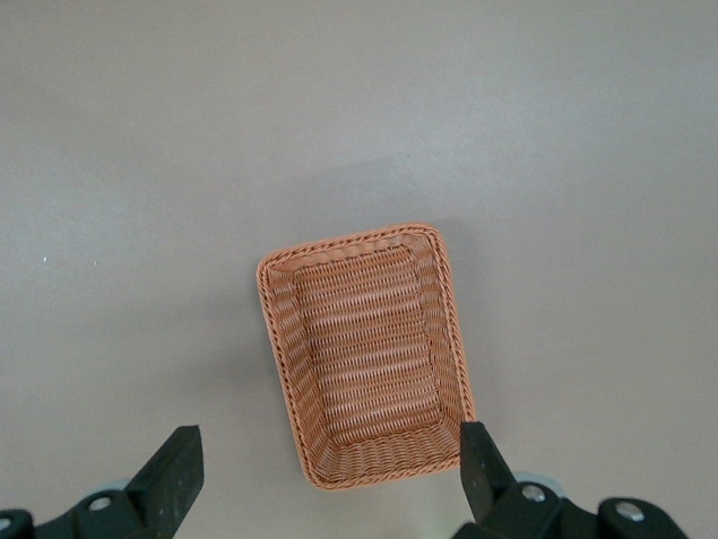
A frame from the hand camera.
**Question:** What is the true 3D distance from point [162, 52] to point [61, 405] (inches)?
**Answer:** 21.2 inches

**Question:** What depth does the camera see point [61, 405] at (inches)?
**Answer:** 26.1 inches

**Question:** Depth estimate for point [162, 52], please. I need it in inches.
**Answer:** 23.0 inches

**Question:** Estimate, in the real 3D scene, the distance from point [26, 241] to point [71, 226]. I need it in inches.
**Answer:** 2.9 inches

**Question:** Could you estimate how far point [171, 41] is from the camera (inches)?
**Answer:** 22.9 inches

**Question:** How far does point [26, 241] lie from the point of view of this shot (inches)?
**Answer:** 24.7 inches

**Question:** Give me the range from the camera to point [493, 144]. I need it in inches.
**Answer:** 23.1 inches

